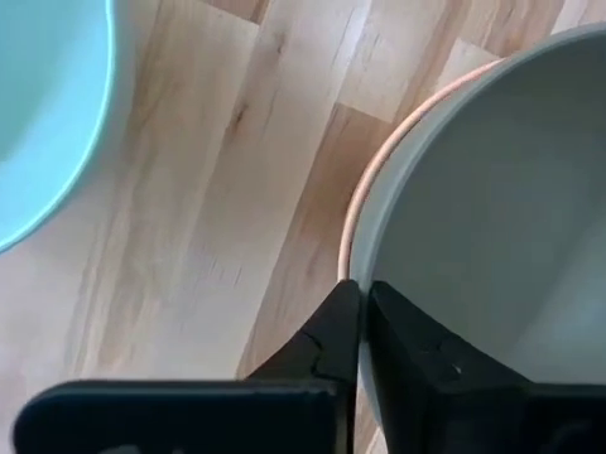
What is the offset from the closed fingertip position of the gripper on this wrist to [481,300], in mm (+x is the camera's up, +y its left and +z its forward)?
(-6, -45, 32)

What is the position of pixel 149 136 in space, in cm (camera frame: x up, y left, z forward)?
(4.3, 7.3, 20.0)

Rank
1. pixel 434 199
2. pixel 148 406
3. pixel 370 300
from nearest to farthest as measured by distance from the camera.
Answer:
pixel 148 406
pixel 370 300
pixel 434 199

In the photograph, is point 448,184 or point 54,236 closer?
point 448,184

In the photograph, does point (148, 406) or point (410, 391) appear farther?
point (410, 391)

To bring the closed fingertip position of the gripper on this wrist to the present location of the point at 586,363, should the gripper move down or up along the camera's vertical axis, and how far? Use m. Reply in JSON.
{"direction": "down", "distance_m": 0.031}

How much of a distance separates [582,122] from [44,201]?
0.174 metres

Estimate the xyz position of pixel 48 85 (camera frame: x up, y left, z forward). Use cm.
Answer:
(6.4, 11.5, 19.3)

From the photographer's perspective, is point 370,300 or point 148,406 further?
point 370,300

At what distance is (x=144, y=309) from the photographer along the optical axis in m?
0.217

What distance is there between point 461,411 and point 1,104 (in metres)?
0.225

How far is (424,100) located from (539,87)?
8.7 cm

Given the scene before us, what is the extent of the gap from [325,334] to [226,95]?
15.4 cm

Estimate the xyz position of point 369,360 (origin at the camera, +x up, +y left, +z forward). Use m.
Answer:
(-0.031, -0.016, 0.095)

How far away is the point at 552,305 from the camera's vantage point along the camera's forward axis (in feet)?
0.474

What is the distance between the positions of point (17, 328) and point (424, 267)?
20.7 cm

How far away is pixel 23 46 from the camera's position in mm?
189

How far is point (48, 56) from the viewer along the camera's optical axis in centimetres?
19.0

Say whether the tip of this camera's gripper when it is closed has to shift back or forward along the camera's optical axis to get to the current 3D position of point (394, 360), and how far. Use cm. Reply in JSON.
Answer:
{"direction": "back", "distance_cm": 3.3}

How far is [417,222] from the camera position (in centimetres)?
12.5

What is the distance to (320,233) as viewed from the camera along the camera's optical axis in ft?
0.701

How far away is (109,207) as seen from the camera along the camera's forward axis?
8.10 inches

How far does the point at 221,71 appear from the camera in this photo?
19.6 cm

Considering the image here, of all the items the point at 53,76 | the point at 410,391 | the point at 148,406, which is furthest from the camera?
the point at 53,76

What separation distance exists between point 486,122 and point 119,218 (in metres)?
0.172

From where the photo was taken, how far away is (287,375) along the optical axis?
6.1cm

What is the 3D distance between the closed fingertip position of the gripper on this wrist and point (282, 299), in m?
0.117
